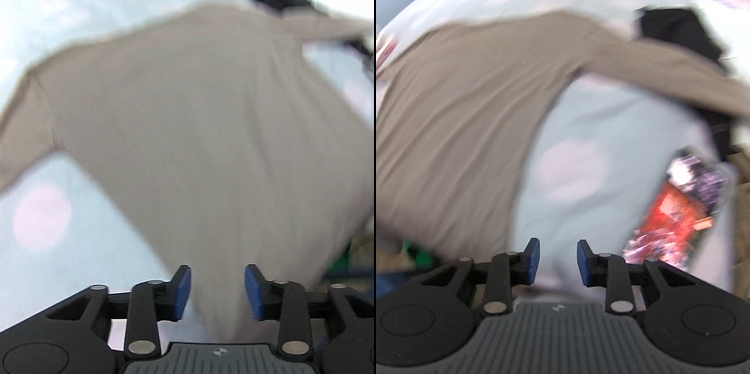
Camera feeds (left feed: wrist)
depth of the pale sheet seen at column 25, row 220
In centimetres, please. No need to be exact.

Around 23 cm.

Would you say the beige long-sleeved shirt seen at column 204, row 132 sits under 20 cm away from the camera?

no

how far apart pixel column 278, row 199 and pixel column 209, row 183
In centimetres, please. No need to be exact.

About 7 cm, straight-line.

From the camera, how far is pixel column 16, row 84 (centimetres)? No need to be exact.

I'd say 31 cm.

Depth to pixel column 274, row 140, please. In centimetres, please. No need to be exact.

28 cm from the camera.

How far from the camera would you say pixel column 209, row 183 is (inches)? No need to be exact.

Roughly 10 in.

